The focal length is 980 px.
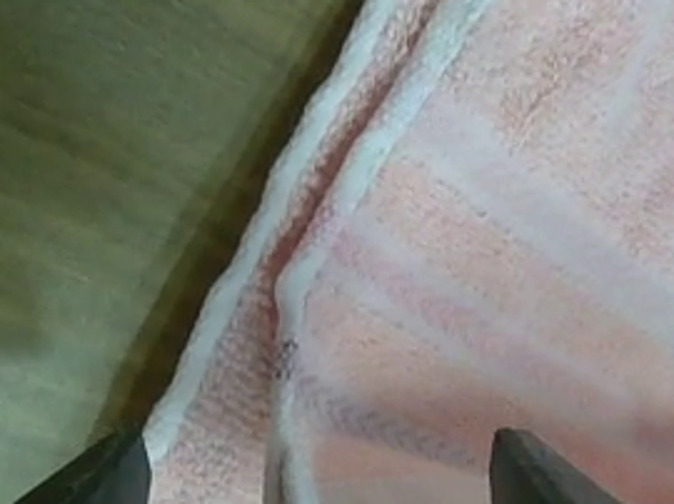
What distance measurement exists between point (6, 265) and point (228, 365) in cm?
4.7

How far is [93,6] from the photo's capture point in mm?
150

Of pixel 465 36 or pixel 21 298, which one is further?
pixel 465 36

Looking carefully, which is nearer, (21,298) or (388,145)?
(21,298)

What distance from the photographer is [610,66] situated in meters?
0.214

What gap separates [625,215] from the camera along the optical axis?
233 mm

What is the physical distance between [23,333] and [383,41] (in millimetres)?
81

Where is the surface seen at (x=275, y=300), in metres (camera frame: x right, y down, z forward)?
(-0.012, 0.009, 0.184)

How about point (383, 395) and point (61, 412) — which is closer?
point (61, 412)

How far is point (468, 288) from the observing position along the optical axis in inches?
8.30

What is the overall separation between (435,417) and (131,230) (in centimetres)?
9.0

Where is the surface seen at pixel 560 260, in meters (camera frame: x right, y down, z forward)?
(0.051, 0.002, 0.224)

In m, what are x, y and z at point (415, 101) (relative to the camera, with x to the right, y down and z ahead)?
(0.014, -0.028, 0.184)

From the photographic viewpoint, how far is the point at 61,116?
0.153 meters

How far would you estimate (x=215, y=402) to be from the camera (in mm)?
186

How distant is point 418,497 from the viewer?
0.667 ft

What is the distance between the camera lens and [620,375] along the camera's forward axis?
255 mm

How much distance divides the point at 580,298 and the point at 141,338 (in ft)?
0.363

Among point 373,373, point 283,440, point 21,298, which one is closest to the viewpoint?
point 21,298

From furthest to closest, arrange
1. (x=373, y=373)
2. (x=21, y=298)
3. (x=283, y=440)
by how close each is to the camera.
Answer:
(x=373, y=373) → (x=283, y=440) → (x=21, y=298)

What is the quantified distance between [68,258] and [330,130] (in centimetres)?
5.2

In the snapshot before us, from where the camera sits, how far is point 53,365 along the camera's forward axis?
16.6cm
